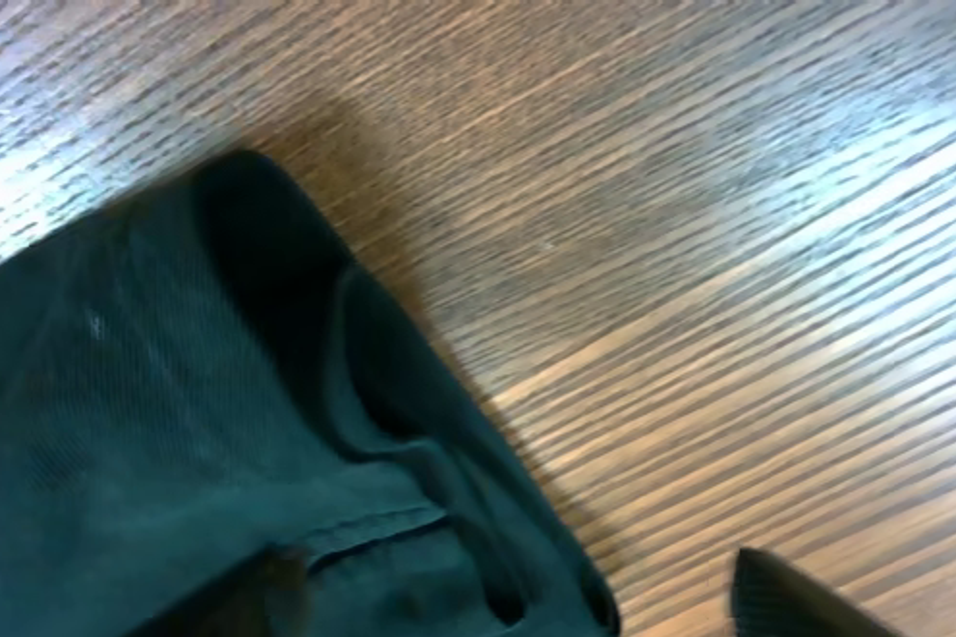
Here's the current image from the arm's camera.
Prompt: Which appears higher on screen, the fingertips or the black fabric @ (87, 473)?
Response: the black fabric @ (87, 473)

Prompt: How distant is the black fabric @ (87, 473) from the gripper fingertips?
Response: approx 0.115 metres

